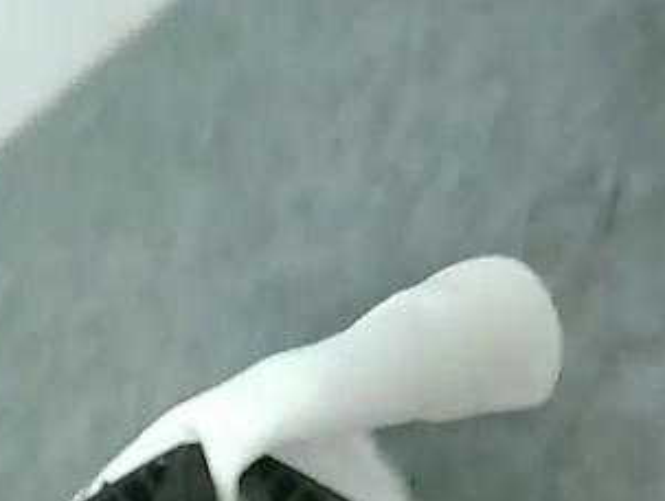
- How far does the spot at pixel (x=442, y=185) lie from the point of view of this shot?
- 403 mm
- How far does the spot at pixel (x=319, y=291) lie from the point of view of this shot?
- 387 mm
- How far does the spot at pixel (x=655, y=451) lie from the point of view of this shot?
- 321 mm
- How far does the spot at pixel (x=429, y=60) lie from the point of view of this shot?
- 444 mm
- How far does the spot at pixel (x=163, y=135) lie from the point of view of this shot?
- 459 mm
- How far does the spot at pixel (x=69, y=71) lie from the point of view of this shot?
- 498 mm
